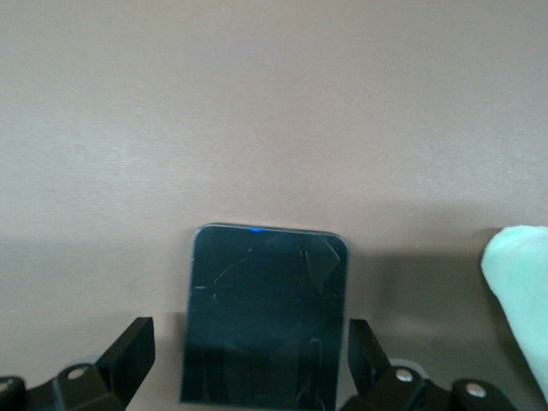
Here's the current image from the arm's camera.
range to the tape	can't see any tape
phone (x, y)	[264, 312]
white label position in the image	not in the image
